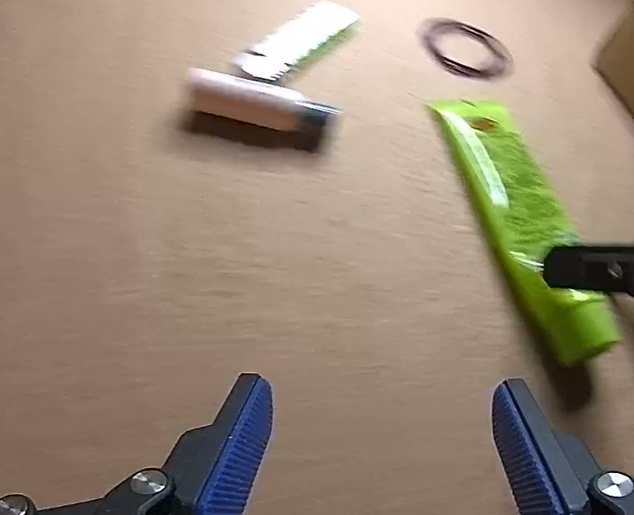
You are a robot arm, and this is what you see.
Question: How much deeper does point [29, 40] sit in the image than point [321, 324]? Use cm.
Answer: 5.2 cm.

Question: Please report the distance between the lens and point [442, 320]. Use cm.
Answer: 20.0 cm.

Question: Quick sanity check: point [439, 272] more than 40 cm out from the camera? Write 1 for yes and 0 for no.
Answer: 0

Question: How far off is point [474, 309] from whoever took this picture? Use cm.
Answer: 20.4 cm.

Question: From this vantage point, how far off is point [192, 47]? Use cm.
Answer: 25.4 cm.

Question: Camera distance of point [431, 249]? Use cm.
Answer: 21.4 cm.

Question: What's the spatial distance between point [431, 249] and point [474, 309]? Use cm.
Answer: 3.2 cm.

